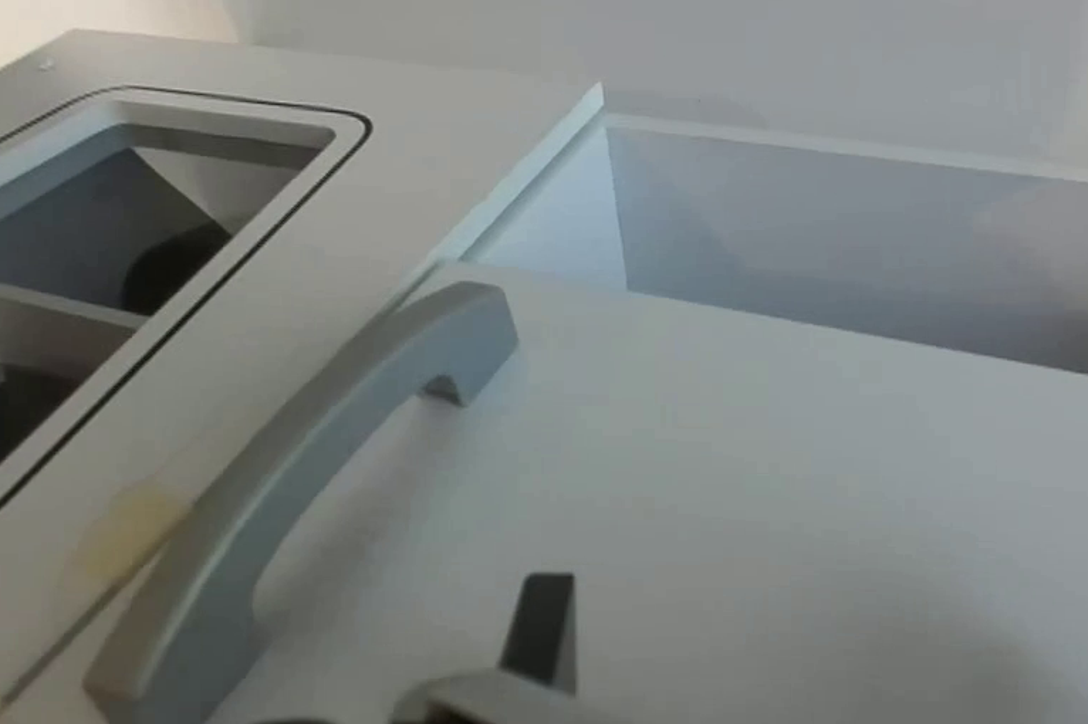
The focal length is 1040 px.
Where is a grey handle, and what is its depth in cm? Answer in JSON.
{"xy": [245, 547], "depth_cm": 19.6}
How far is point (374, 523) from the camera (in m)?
0.226
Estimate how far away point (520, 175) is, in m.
0.338
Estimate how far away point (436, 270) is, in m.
0.306
